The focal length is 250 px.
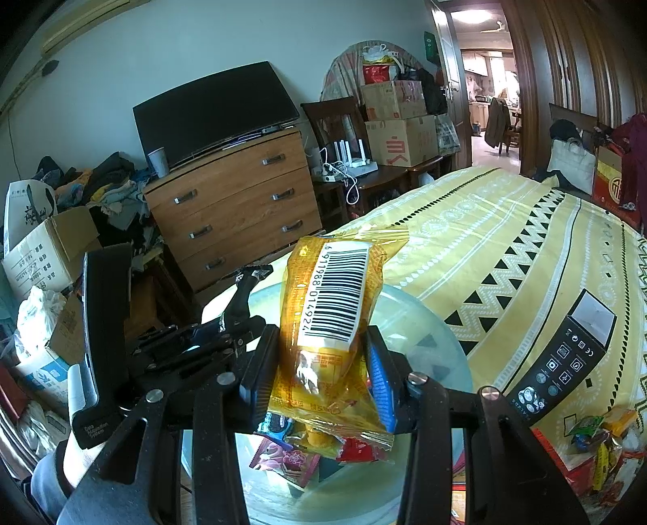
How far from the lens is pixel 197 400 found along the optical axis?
6.1 centimetres

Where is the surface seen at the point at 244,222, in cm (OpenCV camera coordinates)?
(-36.2, -21.5, 108.4)

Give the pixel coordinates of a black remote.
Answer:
[566, 360]

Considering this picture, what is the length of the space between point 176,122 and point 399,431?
4.503 ft

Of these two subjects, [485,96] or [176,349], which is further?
[485,96]

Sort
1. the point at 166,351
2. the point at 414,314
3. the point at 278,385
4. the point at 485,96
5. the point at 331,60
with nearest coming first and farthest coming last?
the point at 278,385
the point at 166,351
the point at 414,314
the point at 331,60
the point at 485,96

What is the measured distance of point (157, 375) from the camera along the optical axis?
4.36 inches

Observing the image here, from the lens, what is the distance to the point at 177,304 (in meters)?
1.032

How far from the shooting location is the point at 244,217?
1.074 metres

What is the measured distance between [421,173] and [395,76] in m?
0.739

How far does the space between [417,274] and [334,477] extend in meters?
0.418

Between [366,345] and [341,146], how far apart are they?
1.484m

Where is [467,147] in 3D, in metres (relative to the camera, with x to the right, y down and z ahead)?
(1.534, -1.296, 2.081)

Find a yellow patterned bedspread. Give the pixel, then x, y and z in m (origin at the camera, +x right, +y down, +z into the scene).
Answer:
(506, 234), at (0.506, -0.095, 0.545)

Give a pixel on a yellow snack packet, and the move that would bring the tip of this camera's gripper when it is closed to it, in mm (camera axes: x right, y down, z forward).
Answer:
(332, 319), offset (3, -16, -28)

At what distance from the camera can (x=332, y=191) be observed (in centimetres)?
141.6

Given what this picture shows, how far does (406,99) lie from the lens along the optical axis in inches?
49.38

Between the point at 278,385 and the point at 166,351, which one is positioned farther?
the point at 166,351

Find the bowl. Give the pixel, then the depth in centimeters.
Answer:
[425, 335], 27.9 centimeters

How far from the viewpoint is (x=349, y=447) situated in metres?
0.226

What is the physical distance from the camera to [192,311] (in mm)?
1089
